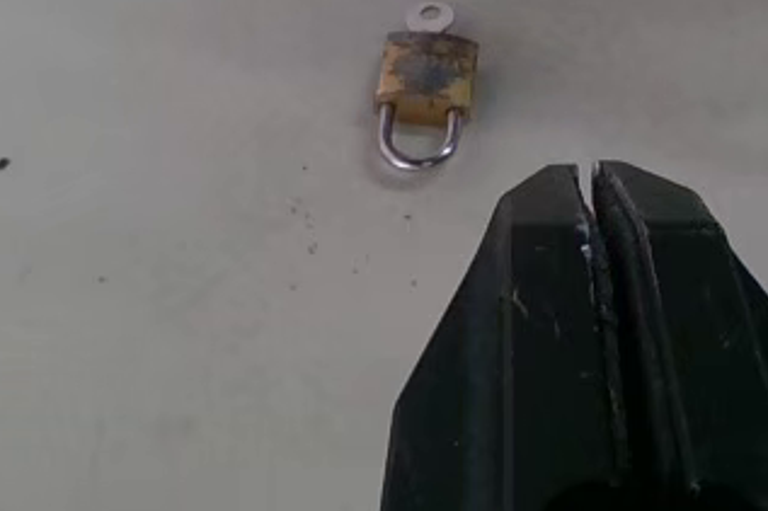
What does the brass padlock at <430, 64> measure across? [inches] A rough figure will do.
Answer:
About 1 in
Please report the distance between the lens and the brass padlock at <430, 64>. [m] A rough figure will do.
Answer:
About 0.24 m
